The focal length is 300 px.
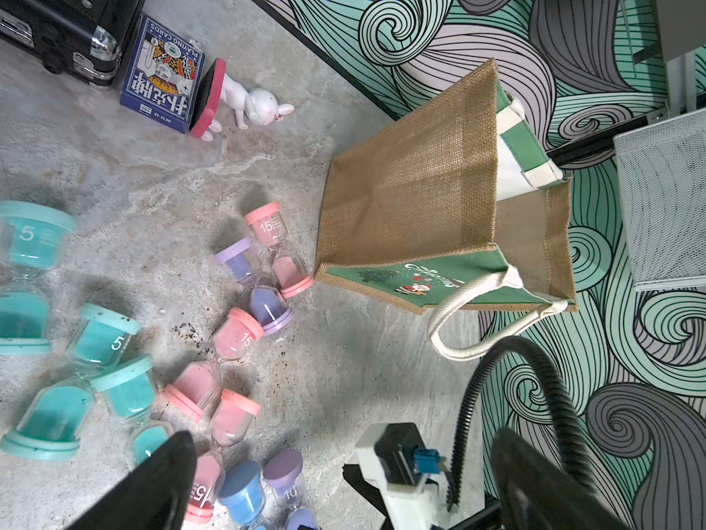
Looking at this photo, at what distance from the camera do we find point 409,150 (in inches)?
13.18

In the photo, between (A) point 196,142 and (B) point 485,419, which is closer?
(A) point 196,142

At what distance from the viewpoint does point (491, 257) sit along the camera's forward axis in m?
0.262

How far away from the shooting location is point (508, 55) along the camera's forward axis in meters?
0.529

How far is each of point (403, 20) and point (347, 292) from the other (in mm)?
410

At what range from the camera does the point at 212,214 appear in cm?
32.8

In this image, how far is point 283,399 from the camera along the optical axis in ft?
1.165

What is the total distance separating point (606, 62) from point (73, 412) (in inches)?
32.99

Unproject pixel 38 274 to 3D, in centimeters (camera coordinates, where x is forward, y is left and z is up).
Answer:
(21.4, 23.7, -0.6)

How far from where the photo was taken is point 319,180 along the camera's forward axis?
0.442 m

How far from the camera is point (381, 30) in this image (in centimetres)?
48.8

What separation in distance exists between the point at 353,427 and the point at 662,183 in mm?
660

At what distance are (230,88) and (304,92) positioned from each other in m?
0.145

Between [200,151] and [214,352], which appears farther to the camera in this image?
[200,151]

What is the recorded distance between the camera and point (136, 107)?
28.4 cm

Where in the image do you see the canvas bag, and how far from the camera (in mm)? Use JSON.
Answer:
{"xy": [420, 202], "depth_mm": 309}

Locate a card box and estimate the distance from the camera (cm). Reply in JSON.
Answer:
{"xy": [163, 76], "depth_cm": 29.4}

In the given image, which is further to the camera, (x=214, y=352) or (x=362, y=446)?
(x=214, y=352)

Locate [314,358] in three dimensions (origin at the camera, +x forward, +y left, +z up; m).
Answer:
(0.394, 0.052, -0.118)
